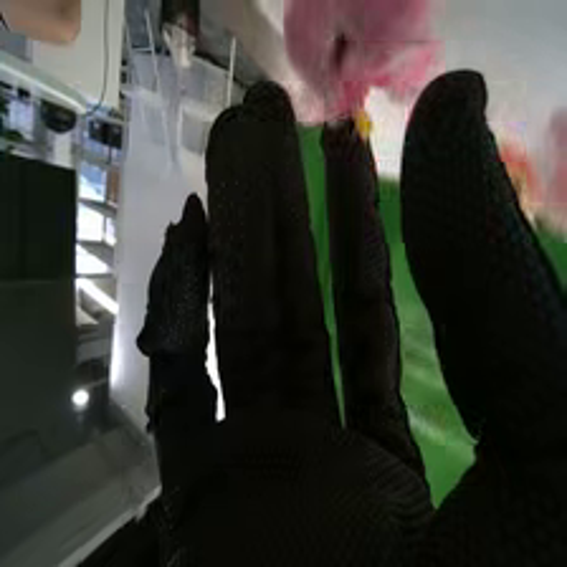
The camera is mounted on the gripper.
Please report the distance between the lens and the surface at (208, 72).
It's 261.3 cm away.
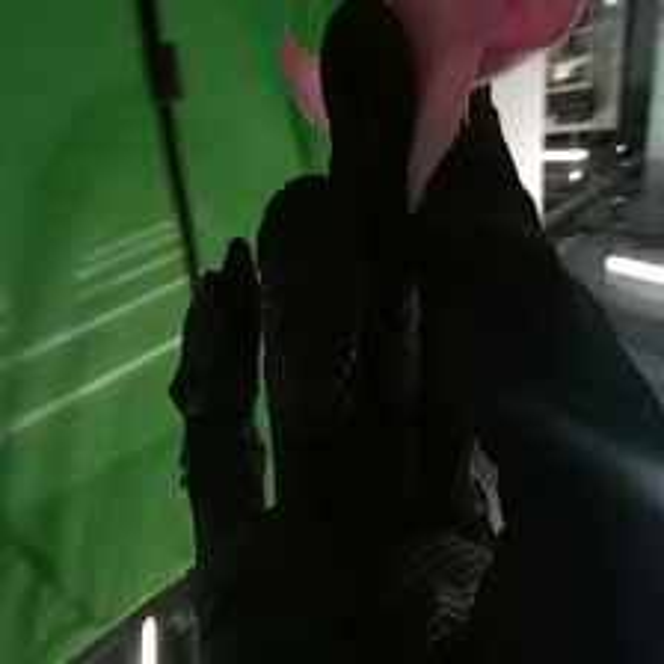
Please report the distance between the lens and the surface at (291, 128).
It's 123.5 cm away.
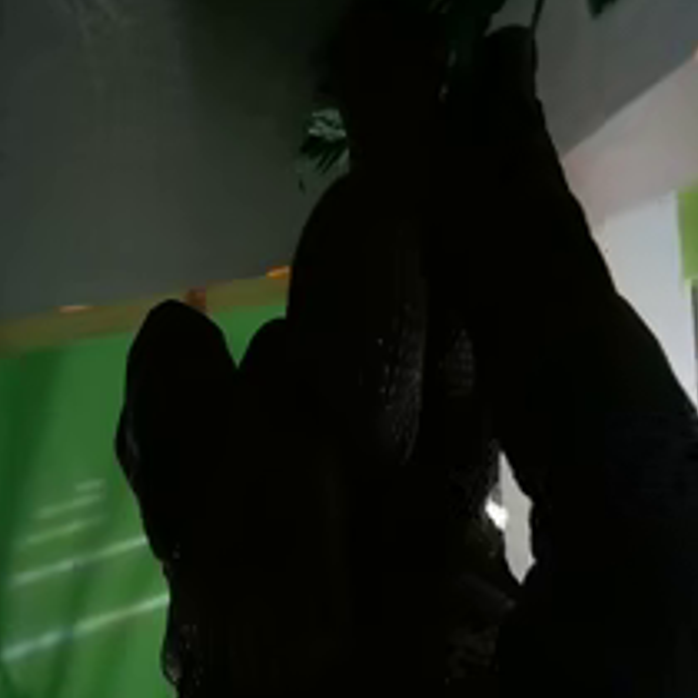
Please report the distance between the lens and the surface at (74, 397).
It's 114.2 cm away.
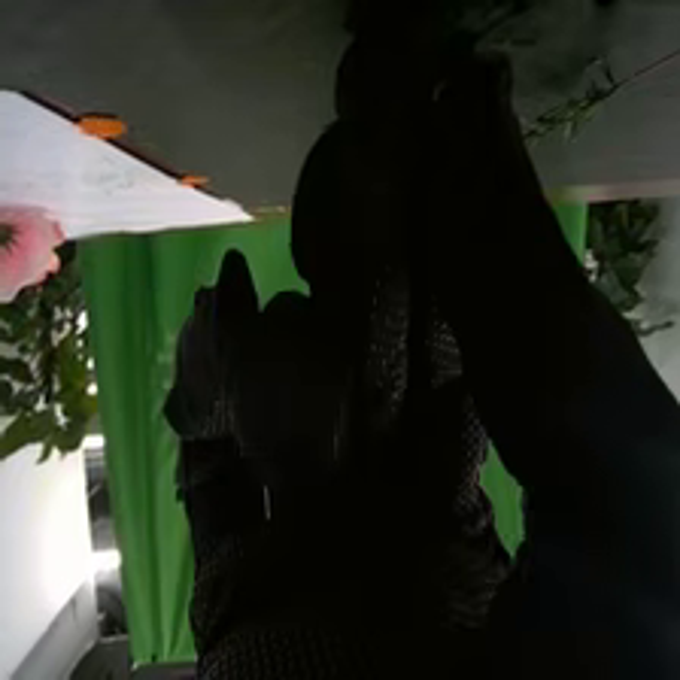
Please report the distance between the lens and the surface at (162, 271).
It's 130.1 cm away.
